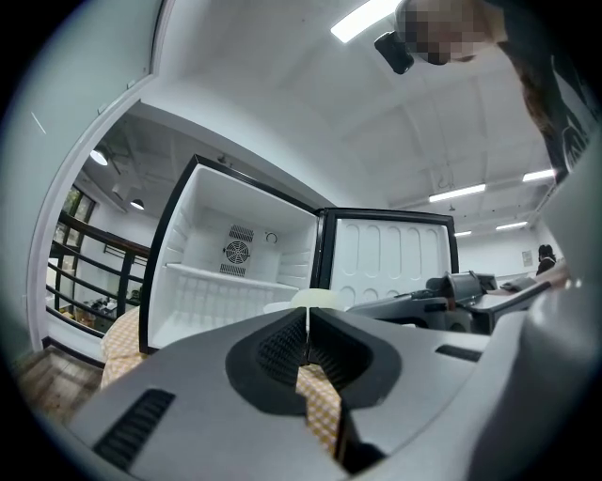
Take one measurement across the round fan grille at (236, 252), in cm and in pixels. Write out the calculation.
Real size ≈ 8.1 cm
Opposite edges: (229, 260), (245, 244)
Apparent size = √((245 − 229)² + (260 − 244)²) = 23 px
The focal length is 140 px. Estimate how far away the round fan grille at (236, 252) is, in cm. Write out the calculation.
Depth = focal length × real size / apparent size = 140 × 8.1 / 23 = 49.3 cm
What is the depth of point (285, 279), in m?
0.497
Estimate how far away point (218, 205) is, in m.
0.424
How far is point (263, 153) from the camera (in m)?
1.379
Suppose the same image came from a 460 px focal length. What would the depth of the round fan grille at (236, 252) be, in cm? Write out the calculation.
Depth = focal length × real size / apparent size = 460 × 8.1 / 23 = 162.0 cm
